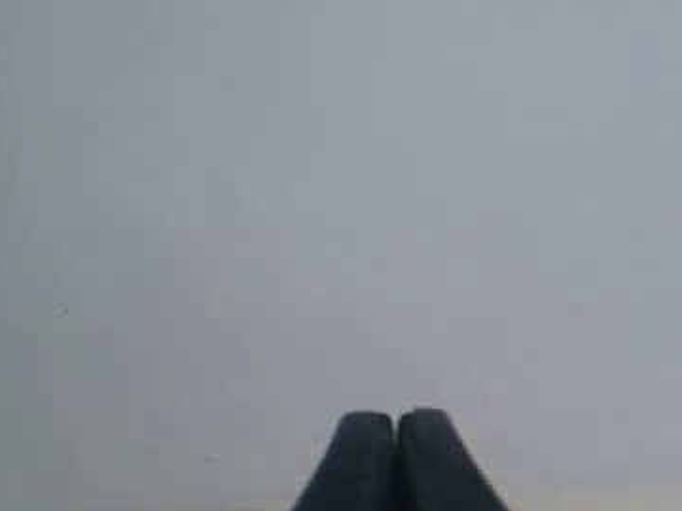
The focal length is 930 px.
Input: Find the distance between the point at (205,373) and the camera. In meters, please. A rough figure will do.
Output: In camera coordinates, the point at (205,373) has a depth of 0.71 m.
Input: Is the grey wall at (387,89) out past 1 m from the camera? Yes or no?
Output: no
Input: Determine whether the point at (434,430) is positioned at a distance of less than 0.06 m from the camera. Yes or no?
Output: no
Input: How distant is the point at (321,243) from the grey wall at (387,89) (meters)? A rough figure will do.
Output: The Euclidean distance from the grey wall at (387,89) to the point at (321,243) measures 0.12 m.
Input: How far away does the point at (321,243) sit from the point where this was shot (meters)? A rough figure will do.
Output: The point at (321,243) sits 0.68 m from the camera.
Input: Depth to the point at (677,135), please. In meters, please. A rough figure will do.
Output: As far as I can tell, the point at (677,135) is 0.66 m from the camera.
